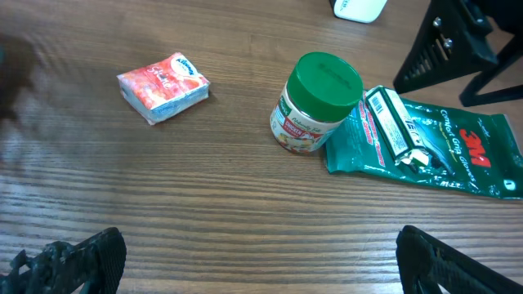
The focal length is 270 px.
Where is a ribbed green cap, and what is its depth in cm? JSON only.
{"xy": [325, 84], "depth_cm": 23.0}
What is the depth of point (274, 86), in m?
0.33
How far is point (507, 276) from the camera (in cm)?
27.6
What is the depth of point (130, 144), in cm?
24.6
